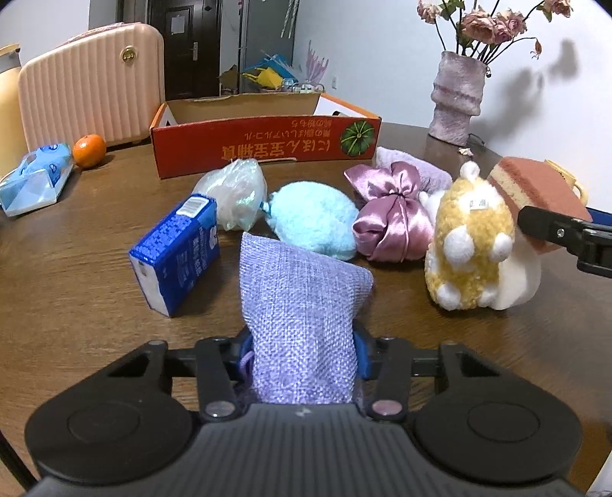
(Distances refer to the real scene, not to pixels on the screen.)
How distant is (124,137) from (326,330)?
0.50m

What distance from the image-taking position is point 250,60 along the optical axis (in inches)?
92.34

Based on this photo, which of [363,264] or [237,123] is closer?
[363,264]

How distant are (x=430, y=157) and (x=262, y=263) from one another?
0.47 m

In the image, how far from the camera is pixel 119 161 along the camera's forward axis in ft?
1.22

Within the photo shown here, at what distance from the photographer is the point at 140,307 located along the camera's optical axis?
17.7 cm

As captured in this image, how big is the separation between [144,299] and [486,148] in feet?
2.85

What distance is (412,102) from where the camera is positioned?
3.370 ft

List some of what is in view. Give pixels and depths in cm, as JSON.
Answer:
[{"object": "pink satin bag", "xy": [390, 222], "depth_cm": 21.0}, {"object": "lilac woven pouch", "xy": [302, 310], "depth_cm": 12.5}, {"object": "yellow plush toy", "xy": [471, 245], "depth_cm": 14.0}, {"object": "pink suitcase", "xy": [92, 84], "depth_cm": 31.9}, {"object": "pale blue plush", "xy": [314, 220], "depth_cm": 22.1}, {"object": "open orange cardboard box", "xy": [264, 145], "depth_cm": 35.0}]

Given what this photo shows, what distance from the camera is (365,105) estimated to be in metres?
1.38

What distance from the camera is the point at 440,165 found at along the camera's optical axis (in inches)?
18.07

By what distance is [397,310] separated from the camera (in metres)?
0.20

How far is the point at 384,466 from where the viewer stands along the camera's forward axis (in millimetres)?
40

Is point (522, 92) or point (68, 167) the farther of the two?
point (522, 92)

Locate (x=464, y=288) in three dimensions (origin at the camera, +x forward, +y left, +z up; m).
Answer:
(0.171, -0.108, -0.022)

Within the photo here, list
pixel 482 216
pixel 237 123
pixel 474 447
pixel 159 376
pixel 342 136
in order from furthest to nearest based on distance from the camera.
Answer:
pixel 342 136 → pixel 237 123 → pixel 482 216 → pixel 159 376 → pixel 474 447

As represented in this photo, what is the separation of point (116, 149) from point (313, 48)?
2.14m

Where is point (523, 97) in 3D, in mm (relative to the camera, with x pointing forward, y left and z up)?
(517, -599, 431)
